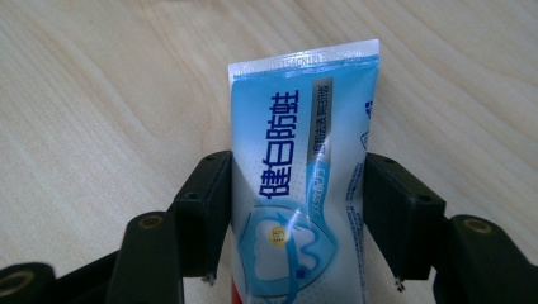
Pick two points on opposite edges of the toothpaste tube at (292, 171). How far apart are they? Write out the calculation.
Physical size ≈ 4.1 cm
Opposite edges: (232, 171), (363, 171)
Size in the image = 363 - 232 = 131 px
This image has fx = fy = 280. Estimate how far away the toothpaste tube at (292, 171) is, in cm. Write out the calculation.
Depth = focal length * physical size / size in the image = 280 * 4.1 / 131 = 8.8 cm
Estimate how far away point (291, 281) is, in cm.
7.6
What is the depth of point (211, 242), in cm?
7.1
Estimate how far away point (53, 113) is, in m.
0.116
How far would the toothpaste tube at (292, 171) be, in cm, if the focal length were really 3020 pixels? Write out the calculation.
Depth = focal length * physical size / size in the image = 3020 * 4.1 / 131 = 94.5 cm
